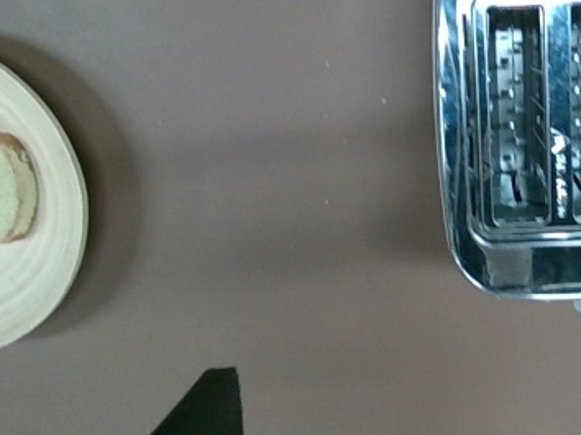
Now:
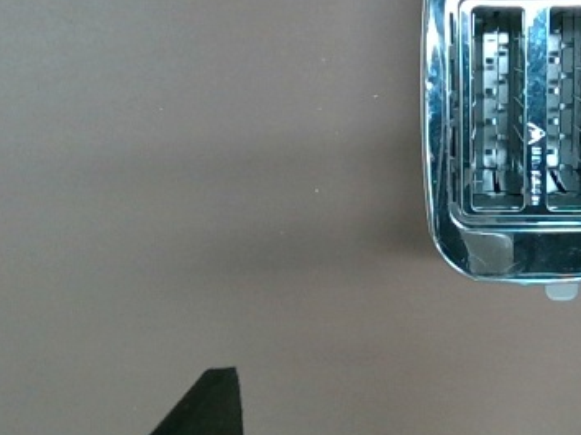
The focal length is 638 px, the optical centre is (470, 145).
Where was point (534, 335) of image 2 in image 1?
[559, 344]
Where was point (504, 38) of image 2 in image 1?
[518, 35]
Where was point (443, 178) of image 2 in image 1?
[462, 191]
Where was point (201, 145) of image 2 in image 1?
[203, 158]
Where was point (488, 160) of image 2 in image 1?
[505, 164]
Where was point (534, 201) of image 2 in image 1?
[560, 212]
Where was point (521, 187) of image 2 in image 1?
[544, 196]
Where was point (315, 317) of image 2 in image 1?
[330, 333]
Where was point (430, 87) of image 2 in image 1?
[445, 95]
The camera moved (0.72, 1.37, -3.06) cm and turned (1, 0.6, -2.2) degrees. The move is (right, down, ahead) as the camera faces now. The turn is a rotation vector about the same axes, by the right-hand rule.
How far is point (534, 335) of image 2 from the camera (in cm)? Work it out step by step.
Same point in image 1: (559, 344)
Lens distortion: small
With the camera's turn undone = (559, 344) rotated by (-1, -0.6, 2.2) degrees = (545, 359)
Shift in y = 359 − 335 = 24 px
Pixels from centre = 359 − 145 = 214 px
Depth = (focal length × move down − pixels from centre × move ahead) / shift = (638 × 1.37 − 214 × (-3.06)) / 24 = (874.06 − (-654.84)) / 24 = 1528.9 / 24 = 63.7 cm
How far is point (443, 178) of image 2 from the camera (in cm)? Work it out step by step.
Same point in image 1: (462, 191)
Lens distortion: small
With the camera's turn undone = (462, 191) rotated by (-1, -0.6, 2.2) degrees = (453, 202)
Shift in y = 202 − 178 = 24 px
Pixels from centre = 202 − 145 = 57 px
Depth = (focal length × move down − pixels from centre × move ahead) / shift = (638 × 1.37 − 57 × (-3.06)) / 24 = (874.06 − (-174.42)) / 24 = 1048.48 / 24 = 43.7 cm
